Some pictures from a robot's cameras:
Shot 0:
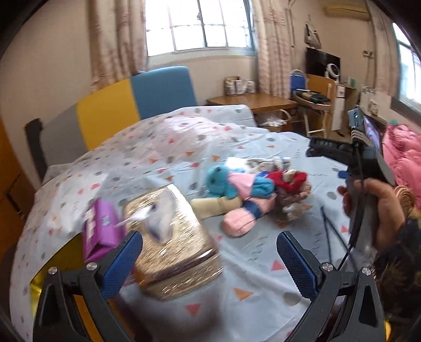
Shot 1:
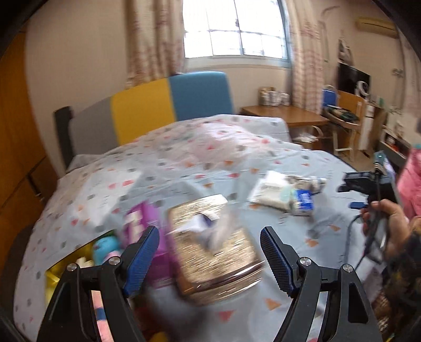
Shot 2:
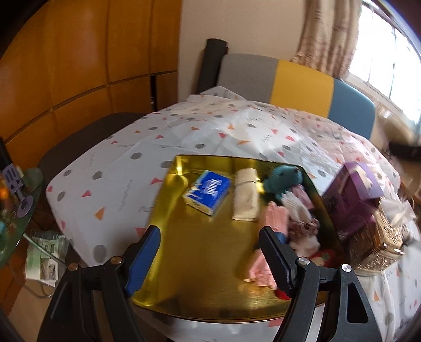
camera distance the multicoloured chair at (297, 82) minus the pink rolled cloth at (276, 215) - 51.0 cm
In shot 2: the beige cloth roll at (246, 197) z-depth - 25.9 cm
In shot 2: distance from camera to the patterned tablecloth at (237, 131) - 50.0 cm
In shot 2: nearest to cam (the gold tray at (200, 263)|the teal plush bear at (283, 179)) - the gold tray
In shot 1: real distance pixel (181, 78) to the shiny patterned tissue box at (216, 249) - 98.5 cm
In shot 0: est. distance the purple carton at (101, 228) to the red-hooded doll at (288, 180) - 35.4 cm
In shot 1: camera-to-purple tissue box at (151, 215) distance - 23.5 cm
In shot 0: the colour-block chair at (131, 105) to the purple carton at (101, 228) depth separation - 61.4 cm
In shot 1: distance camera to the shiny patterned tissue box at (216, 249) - 21.2 cm
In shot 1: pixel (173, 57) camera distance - 79.4 cm
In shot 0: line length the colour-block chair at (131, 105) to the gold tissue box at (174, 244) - 90.4 cm
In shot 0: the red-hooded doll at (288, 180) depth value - 31.9 cm
